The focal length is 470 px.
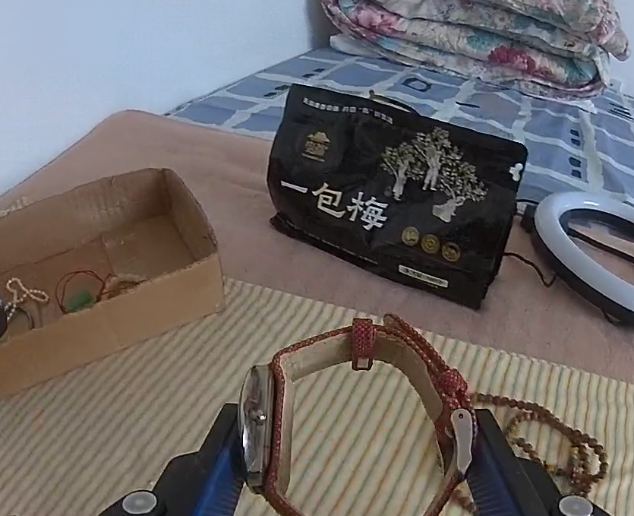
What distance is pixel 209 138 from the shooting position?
655 millimetres

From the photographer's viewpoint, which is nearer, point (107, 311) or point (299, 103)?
point (107, 311)

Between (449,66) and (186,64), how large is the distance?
2.046 feet

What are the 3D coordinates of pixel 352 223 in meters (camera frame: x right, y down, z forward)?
(0.033, -0.033, 0.435)

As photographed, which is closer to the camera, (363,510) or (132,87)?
(363,510)

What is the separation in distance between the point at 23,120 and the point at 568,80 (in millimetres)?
1095

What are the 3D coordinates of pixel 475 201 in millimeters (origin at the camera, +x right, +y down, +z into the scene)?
(131, -48, 371)

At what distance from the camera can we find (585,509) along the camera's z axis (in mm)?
66

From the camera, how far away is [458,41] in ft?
3.284

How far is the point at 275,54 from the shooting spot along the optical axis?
1.066 metres

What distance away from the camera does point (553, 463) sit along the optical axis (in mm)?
274

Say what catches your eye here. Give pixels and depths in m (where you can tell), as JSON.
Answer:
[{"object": "red-strapped watch", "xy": [355, 440], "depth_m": 0.299}, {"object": "ring light", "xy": [625, 261]}]

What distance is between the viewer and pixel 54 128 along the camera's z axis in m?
0.614

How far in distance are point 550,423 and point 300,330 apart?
21.1cm

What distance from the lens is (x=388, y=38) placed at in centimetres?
106.9

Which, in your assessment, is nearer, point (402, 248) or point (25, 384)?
point (25, 384)

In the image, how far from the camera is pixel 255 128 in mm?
728
